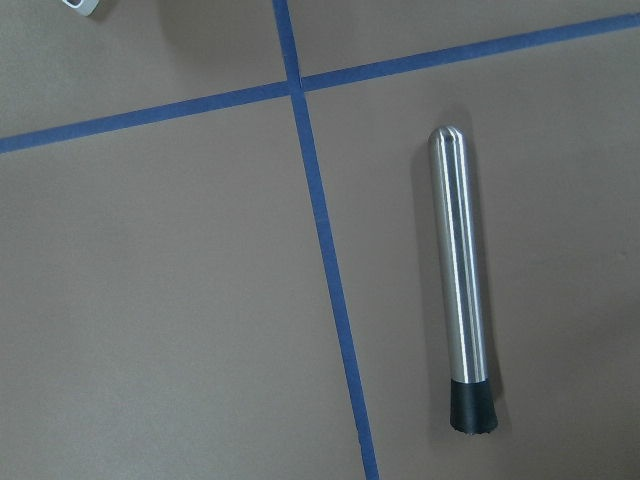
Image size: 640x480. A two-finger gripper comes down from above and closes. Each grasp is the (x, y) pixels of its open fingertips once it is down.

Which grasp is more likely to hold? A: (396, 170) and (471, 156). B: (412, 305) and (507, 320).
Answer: B

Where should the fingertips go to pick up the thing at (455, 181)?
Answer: [[423, 282], [489, 275]]

